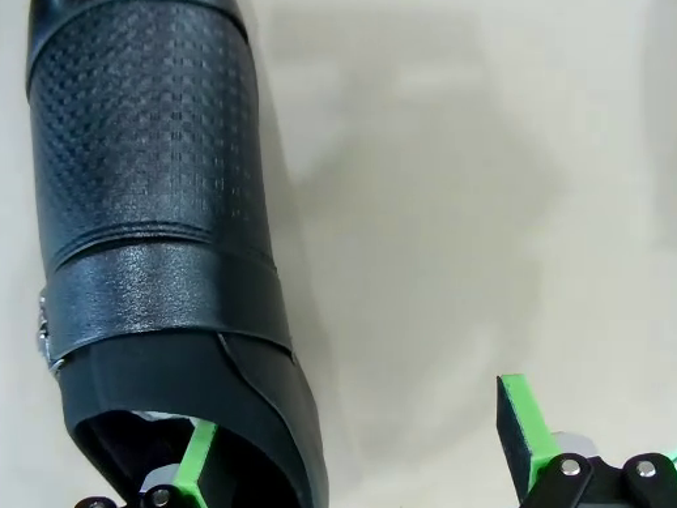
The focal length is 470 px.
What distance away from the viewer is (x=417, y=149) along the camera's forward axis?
179 millimetres

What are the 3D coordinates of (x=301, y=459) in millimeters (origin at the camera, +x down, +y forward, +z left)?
(57, 124, 11)

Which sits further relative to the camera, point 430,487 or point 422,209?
point 430,487

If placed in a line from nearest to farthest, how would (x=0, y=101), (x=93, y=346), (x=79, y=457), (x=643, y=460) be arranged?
1. (x=643, y=460)
2. (x=93, y=346)
3. (x=0, y=101)
4. (x=79, y=457)

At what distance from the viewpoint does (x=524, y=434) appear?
4.07 inches

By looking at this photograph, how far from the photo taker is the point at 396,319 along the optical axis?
0.20m

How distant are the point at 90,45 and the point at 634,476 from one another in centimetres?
17.8

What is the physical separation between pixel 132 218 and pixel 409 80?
0.11 meters

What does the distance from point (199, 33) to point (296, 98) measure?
0.05 meters

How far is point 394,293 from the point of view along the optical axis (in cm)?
20.1

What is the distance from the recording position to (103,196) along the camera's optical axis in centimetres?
11.3

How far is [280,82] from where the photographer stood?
6.65 inches

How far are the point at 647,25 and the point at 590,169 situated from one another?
73mm

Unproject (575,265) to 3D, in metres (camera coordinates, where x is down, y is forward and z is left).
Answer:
(0.005, 0.199, -0.108)

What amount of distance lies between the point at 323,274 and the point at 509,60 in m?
0.12

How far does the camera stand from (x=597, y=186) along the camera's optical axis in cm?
18.6

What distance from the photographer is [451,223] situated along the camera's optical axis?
19.0cm

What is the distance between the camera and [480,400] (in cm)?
22.3

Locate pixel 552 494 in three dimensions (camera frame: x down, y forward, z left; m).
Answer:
(0.049, 0.081, -0.043)

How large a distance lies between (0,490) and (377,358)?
0.29 m

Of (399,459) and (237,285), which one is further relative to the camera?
(399,459)

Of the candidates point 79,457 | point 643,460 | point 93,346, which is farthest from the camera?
point 79,457

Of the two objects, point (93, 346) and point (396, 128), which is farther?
point (396, 128)
